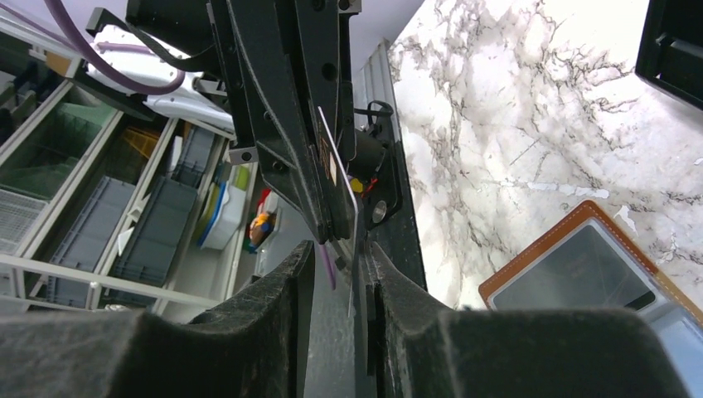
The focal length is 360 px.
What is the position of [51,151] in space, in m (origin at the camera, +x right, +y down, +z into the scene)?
(-1.736, -0.288, 2.037)

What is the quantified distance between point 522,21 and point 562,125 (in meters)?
0.14

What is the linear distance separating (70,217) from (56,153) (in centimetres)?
45.9

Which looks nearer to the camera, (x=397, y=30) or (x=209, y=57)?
(x=209, y=57)

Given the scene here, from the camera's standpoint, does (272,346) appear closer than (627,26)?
Yes

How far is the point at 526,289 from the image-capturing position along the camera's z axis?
0.24 meters

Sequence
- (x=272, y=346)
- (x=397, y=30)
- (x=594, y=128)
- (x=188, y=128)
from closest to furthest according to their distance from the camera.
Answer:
(x=272, y=346) → (x=594, y=128) → (x=397, y=30) → (x=188, y=128)

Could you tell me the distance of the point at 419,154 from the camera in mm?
437

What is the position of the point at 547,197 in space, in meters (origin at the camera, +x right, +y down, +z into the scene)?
(0.144, -0.003, 0.265)

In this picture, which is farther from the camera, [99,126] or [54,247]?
[99,126]

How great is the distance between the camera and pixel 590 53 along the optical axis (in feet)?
0.90

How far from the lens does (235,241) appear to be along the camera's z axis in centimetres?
223.6

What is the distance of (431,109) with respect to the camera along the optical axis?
1.471 ft

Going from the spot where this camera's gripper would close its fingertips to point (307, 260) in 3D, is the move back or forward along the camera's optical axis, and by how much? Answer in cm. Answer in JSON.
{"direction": "back", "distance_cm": 3.4}

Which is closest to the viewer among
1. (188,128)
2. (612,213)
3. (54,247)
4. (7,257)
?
(612,213)

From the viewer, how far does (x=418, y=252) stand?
0.38 metres

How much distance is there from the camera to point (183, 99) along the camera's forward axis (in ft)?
1.49

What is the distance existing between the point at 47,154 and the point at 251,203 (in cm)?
115.7

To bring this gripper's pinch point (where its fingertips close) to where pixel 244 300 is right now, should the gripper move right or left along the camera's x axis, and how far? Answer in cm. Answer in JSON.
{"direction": "left", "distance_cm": 1.9}

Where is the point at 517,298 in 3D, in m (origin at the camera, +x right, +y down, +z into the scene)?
(0.113, 0.067, 0.247)

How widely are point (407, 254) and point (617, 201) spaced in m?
0.21

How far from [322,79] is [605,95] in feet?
0.69

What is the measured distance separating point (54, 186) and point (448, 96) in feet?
7.53

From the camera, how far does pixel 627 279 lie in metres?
0.20

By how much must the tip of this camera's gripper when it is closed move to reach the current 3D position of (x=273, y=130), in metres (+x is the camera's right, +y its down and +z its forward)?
(-0.038, -0.058, 0.051)

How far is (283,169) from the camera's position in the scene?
8.23 inches

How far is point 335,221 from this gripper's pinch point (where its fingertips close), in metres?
0.01
